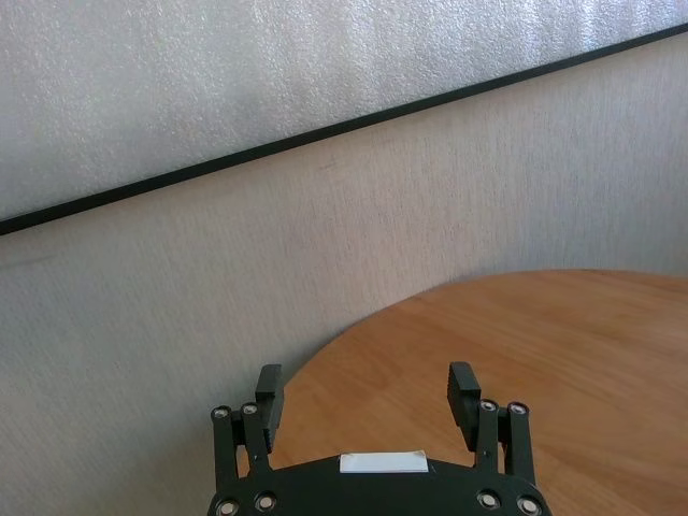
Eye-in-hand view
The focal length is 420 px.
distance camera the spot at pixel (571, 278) 52.7 cm
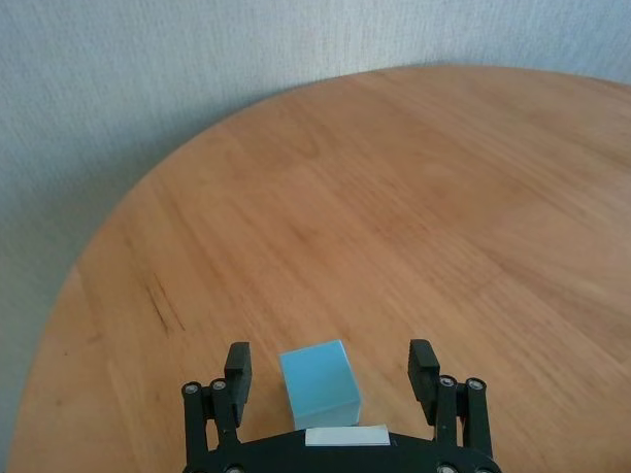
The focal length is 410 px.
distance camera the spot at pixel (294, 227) 28.3 cm
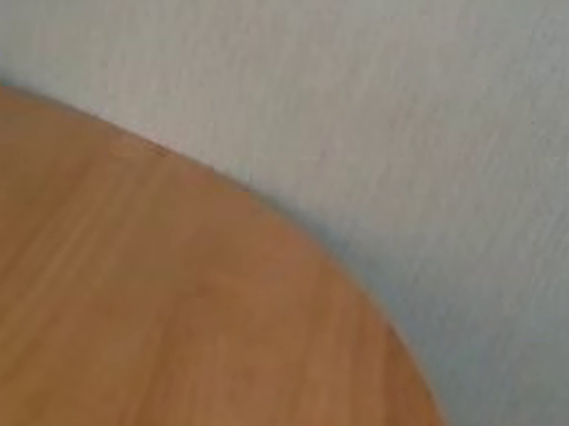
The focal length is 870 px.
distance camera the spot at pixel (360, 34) 53.6 cm
